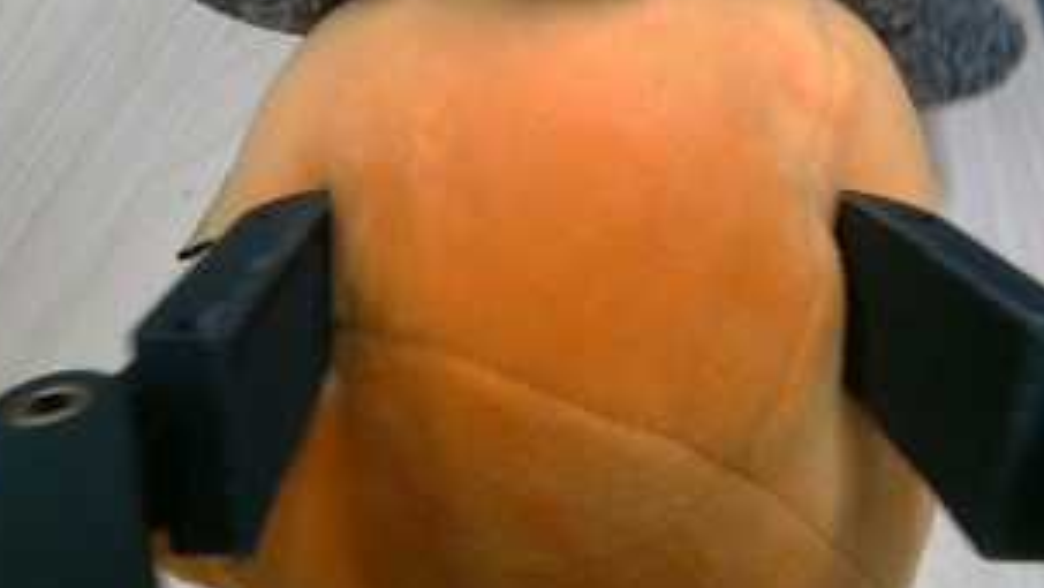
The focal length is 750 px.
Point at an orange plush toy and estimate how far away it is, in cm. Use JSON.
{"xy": [641, 29], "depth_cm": 9.1}
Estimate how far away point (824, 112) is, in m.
0.093
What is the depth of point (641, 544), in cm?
7.3
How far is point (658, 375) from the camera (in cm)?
7.5
